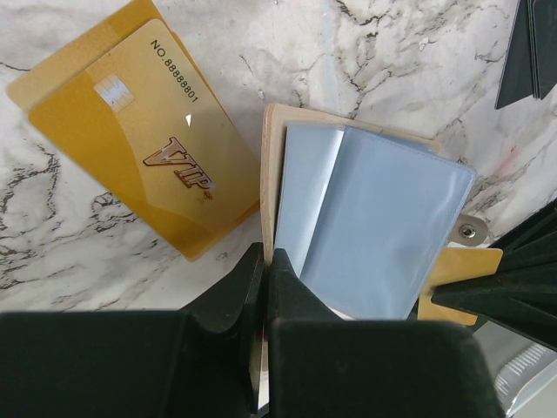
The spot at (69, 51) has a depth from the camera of 4in.
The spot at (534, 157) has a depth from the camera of 12in.
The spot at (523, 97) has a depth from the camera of 10in.
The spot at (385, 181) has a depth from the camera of 6in.
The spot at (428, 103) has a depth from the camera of 8in.
